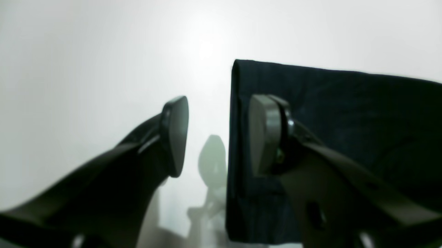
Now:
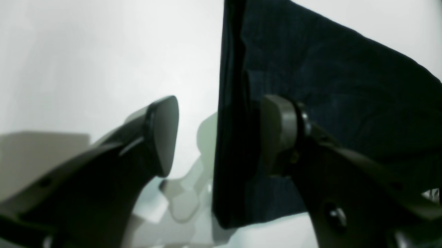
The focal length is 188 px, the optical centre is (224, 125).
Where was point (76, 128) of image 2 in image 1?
hidden
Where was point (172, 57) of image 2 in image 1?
[191, 112]
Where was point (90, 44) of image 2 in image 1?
[144, 111]
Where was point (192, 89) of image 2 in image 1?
[205, 131]
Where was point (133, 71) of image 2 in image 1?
hidden
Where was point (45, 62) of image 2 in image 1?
[121, 123]
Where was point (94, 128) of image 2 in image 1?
hidden
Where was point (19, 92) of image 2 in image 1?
[108, 140]
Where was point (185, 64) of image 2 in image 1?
[200, 115]
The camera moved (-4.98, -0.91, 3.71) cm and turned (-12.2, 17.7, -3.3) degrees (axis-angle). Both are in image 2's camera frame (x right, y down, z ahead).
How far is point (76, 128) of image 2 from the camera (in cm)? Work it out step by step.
In image 1: hidden, so can't triangulate
Depth by eye ≈ 9.9 cm
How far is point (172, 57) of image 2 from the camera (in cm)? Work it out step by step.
In image 1: (191, 112)
Lens distortion: small
Corrected for the turn = (191, 112) rotated by (12.2, -17.7, 3.3) degrees = (125, 62)
Disparity in x = 125 - 172 = -47 px
Pixels from centre = 125 - 224 = -99 px
Depth = (focal length × move right - pixels from centre × move ahead) / disparity = (188 × (-4.98) - (-99) × 3.71) / (-47) = (-936.24 - (-367.29)) / (-47) = -568.95 / (-47) = 12.1 cm
